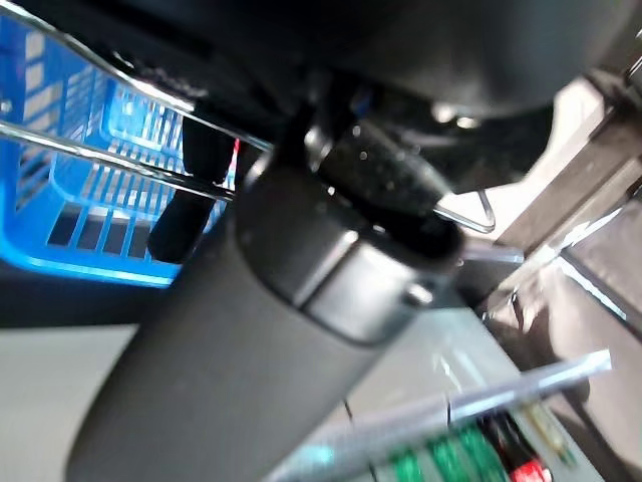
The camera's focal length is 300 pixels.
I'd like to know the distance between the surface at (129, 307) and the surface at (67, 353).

about 133 millimetres

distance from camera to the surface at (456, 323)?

about 1245 millimetres

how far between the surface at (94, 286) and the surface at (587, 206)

about 1505 millimetres

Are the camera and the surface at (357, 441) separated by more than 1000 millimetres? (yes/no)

no

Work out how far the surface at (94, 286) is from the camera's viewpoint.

about 586 millimetres

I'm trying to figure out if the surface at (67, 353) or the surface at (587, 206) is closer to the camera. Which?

the surface at (67, 353)

